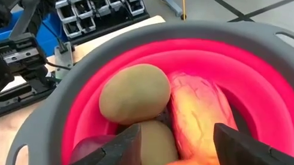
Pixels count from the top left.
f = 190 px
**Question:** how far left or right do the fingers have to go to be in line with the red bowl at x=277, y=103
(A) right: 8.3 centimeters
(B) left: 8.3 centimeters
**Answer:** (A)

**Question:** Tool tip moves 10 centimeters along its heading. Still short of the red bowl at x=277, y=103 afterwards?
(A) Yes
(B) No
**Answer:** (B)

